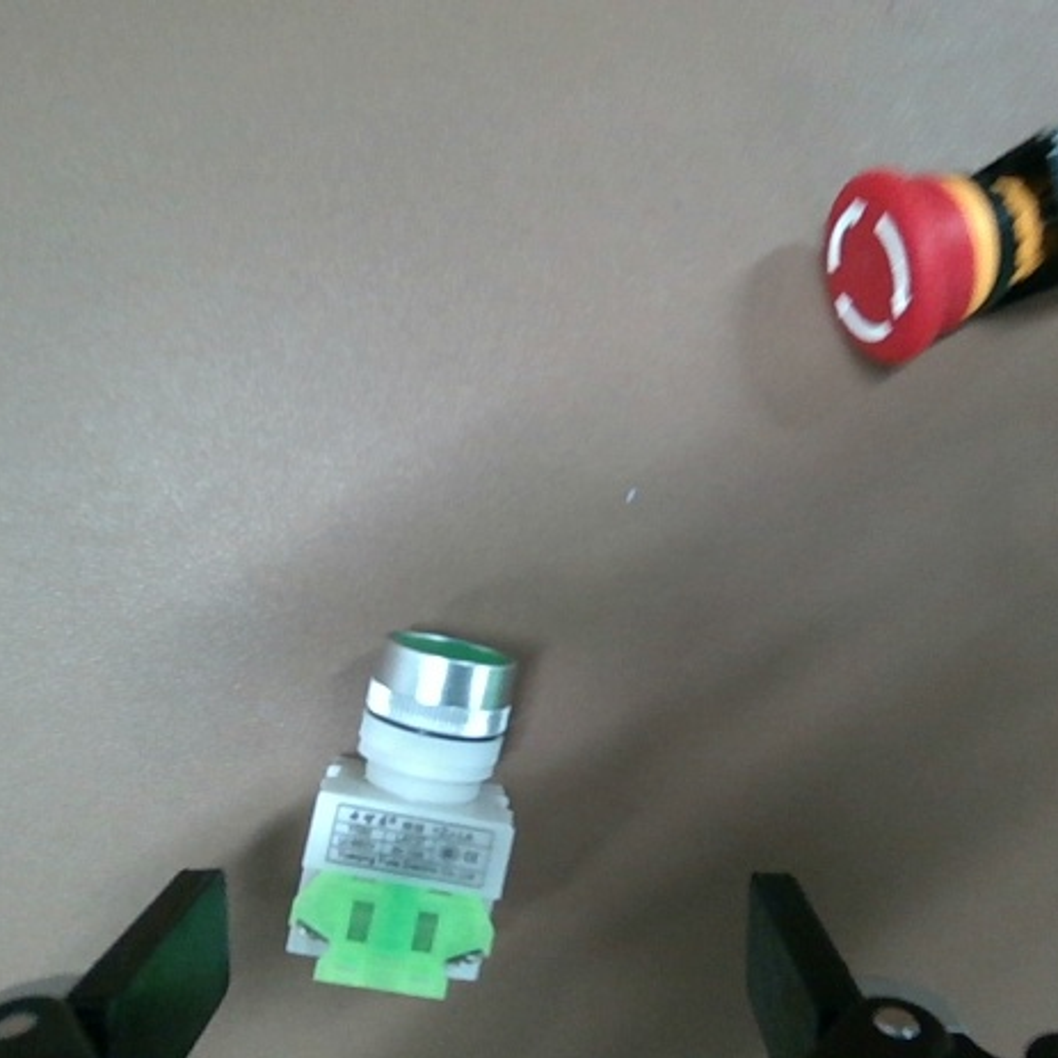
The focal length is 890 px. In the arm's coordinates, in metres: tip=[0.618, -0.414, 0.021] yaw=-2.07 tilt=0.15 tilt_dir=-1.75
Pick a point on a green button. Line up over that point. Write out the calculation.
Green button: at (410, 835)
Going straight down, the gripper lands at: (490, 893)
Error right in the picture ≈ -0.015 m
Error up in the picture ≈ 0.012 m
Picture right, in the arm's axes = (cos(yaw), sin(yaw)) = (cos(-2.07), sin(-2.07)) = (-0.479, -0.878)
Picture up, in the arm's axes = (-sin(yaw), cos(yaw)) = (0.878, -0.479)
Move = error right × picture right + error up × picture up = -0.015 × (-0.479, -0.878) + 0.012 × (0.878, -0.479) = (0.018, 0.007) m
Target = tip + move = (0.618, -0.414) + (0.018, 0.007) = (0.636, -0.407) m
Length of the move = √(0.018² + 0.007²) = 0.019 m
Lined up before moving (within 0.02 m)? 0.019 < 0.02, so yes
